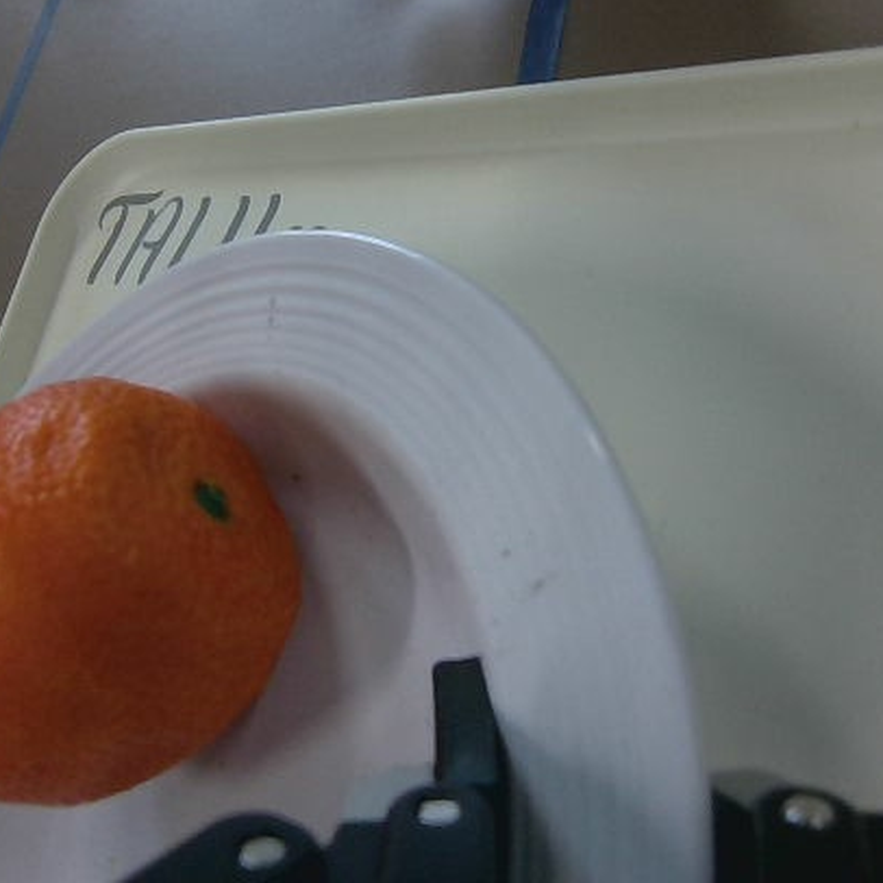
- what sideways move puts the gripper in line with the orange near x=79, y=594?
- Approximately 2.6 inches left.
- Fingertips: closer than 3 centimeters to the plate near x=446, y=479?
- no
